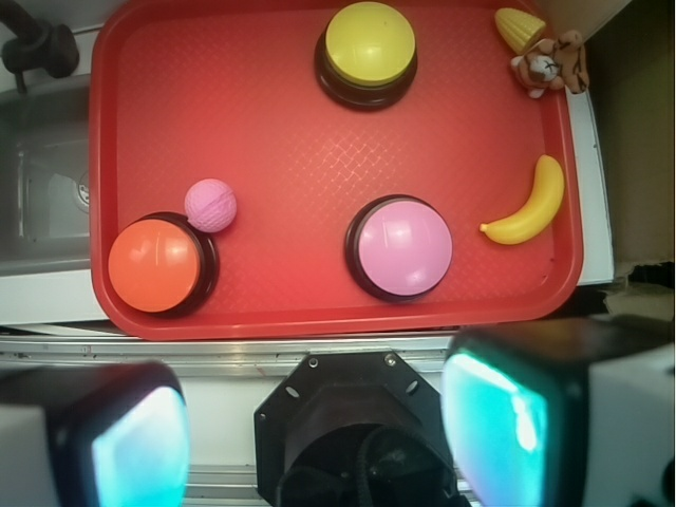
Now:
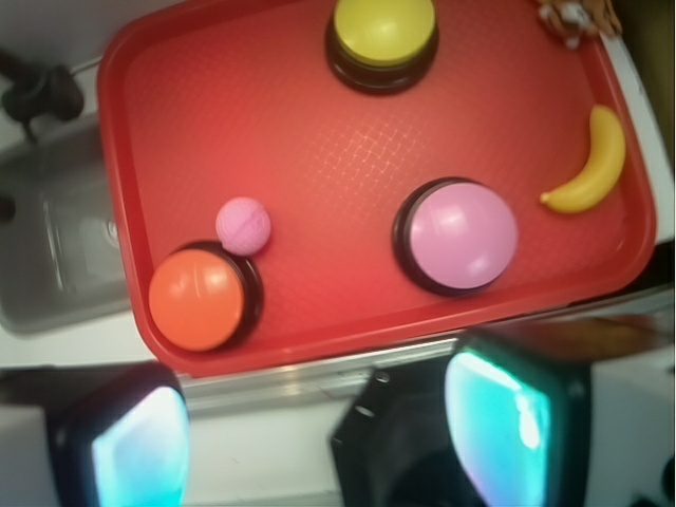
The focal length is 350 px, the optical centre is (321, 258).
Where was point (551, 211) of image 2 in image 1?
[488, 241]
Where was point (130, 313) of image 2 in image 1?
[87, 269]
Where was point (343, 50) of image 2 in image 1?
[329, 63]
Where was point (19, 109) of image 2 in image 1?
[17, 60]
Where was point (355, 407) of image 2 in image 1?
[285, 387]
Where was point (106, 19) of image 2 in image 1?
out of view
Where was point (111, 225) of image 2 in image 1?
[82, 185]
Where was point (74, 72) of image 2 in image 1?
[75, 33]
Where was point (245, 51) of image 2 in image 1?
[241, 45]
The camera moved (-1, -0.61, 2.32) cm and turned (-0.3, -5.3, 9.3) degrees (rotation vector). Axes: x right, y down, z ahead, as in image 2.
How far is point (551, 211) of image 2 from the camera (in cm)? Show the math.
Same point in image 1: (488, 241)
Lens distortion: too large to triangulate
Depth by eye ≈ 25.4 cm
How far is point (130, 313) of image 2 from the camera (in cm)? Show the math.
Same point in image 1: (87, 269)
Lens distortion: too large to triangulate
Depth by eye ≈ 27.8 cm
